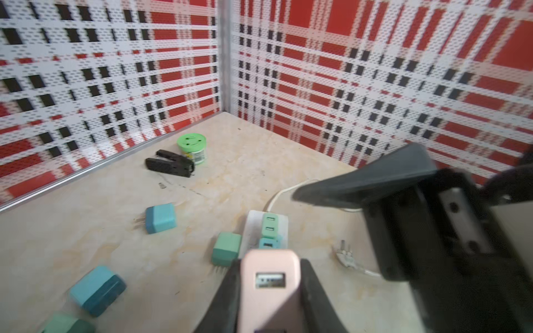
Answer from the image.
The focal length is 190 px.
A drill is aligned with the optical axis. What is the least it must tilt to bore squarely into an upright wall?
38 deg
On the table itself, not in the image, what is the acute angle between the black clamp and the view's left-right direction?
8 deg
